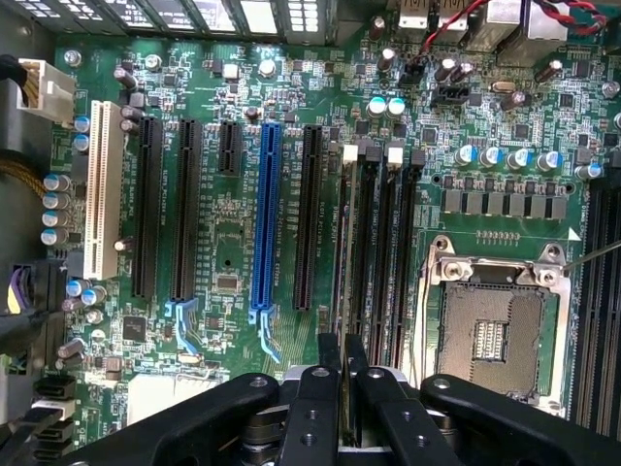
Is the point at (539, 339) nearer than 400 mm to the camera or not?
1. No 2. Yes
2

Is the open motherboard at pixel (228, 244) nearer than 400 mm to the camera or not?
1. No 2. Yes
2

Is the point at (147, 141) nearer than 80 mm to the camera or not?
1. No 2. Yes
1

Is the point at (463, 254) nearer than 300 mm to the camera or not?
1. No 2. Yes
2

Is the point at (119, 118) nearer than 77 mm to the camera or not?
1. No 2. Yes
1

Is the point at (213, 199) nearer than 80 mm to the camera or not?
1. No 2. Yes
1

